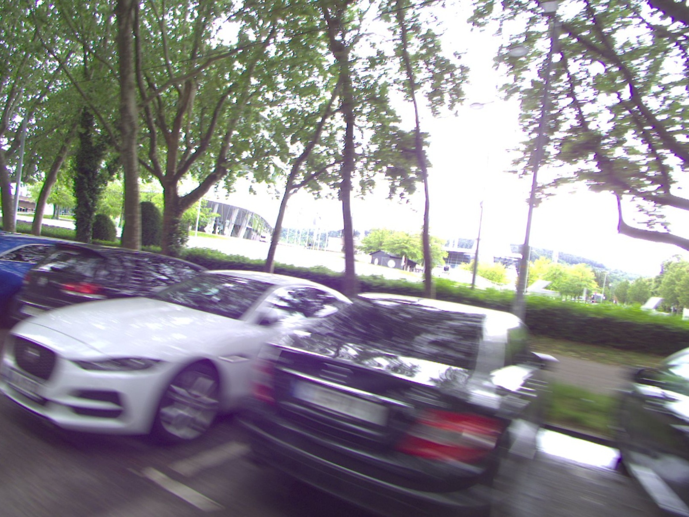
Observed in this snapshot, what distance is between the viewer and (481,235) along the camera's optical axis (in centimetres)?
1634

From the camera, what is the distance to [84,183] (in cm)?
2391

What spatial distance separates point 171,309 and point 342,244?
4915 millimetres

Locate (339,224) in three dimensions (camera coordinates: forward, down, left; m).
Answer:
(8.55, -0.66, 0.10)

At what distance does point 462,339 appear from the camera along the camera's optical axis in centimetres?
286

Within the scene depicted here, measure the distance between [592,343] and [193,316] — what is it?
13106 mm

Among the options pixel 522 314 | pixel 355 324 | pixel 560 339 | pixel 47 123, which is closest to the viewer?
pixel 355 324

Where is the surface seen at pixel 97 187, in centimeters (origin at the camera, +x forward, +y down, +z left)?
(2464, -404, 1462)

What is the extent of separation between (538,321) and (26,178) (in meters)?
35.4

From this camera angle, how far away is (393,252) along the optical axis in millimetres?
72730

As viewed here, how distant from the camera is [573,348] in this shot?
1215 cm

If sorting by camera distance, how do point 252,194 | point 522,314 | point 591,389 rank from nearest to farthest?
point 591,389 < point 522,314 < point 252,194

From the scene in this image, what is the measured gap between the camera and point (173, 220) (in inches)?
806

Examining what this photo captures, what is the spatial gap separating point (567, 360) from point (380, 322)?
31.1ft

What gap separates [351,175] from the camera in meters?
8.61

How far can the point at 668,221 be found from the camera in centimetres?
1858

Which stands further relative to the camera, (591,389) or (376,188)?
(376,188)

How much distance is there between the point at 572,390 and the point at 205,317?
19.5 feet

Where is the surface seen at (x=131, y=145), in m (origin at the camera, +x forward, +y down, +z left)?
(11.33, -2.95, 5.79)

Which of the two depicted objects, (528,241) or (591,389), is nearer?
(591,389)

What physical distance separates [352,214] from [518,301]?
636cm

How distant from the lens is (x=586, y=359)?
1122 cm

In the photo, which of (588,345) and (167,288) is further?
(588,345)
